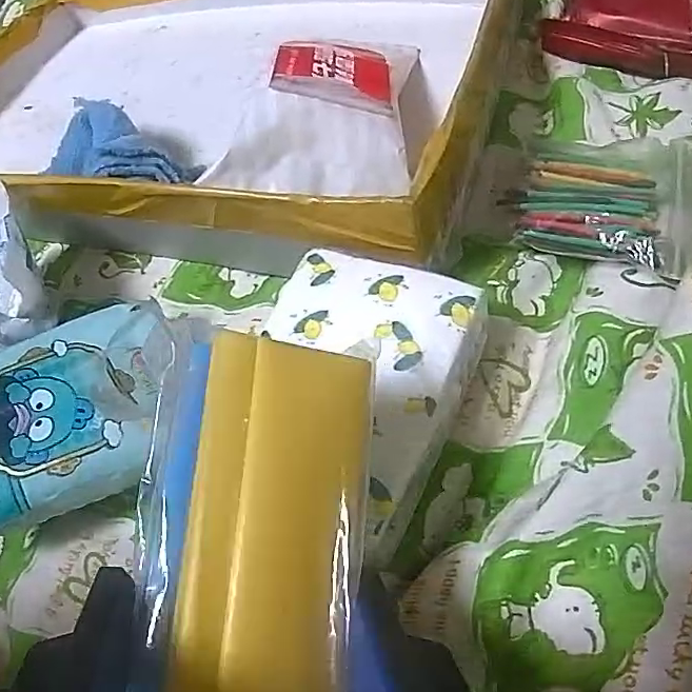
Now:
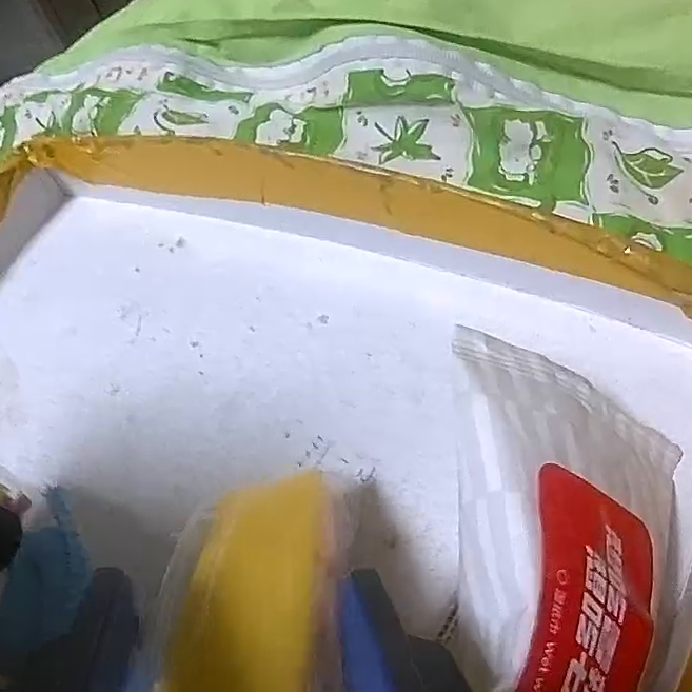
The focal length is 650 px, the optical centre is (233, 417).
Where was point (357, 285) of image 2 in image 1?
[278, 18]
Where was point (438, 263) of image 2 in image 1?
out of view
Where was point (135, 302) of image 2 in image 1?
[135, 57]
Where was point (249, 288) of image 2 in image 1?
[210, 33]
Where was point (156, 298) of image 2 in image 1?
[149, 52]
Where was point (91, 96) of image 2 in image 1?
out of view
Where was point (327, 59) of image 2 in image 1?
out of view
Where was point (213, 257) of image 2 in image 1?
[185, 28]
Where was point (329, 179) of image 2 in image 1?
out of view
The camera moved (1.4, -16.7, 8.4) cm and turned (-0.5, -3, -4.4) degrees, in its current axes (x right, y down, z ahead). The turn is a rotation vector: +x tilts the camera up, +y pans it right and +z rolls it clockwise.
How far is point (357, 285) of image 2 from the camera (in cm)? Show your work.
Match in image 1: (278, 18)
Lens distortion: too large to triangulate
Depth ≈ 20.7 cm
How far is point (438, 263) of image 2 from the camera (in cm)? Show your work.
Match in image 1: out of view, so can't triangulate
Depth ≈ 19.6 cm
